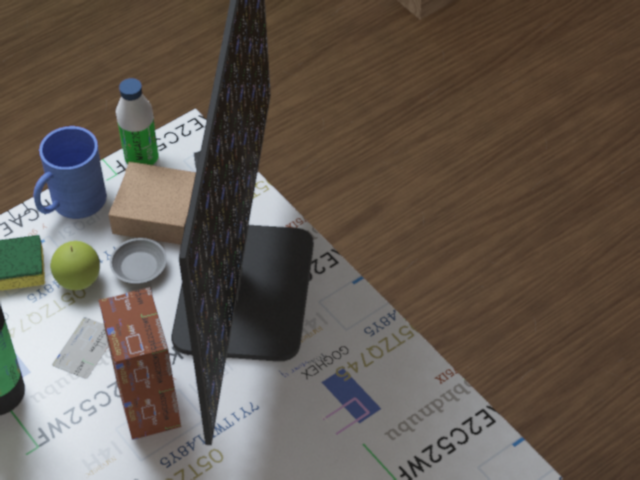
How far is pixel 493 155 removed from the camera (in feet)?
10.068

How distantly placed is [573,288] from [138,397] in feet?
3.961

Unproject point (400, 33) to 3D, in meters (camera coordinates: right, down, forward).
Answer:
(0.171, -0.438, 3.292)

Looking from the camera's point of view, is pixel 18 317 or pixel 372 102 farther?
pixel 372 102

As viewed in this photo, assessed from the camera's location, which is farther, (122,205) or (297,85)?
(297,85)

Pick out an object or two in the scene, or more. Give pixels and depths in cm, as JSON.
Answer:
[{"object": "box", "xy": [152, 203], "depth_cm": 212.5}]

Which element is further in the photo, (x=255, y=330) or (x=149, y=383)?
(x=255, y=330)

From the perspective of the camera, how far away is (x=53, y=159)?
7.077 feet

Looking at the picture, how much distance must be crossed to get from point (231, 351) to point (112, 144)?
1.188m

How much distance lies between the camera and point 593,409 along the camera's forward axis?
269.3 cm

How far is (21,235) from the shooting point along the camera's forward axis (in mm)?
2148

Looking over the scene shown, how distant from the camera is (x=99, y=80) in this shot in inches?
126.78

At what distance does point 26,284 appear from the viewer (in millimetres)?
2084

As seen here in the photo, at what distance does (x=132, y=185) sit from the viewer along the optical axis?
7.041 ft

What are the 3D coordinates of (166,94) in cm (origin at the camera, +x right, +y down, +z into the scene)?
(-31.6, -29.9, 319.1)

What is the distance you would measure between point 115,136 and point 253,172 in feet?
3.671

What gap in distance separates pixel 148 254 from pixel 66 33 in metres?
1.315

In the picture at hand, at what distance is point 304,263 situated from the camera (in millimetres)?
2095
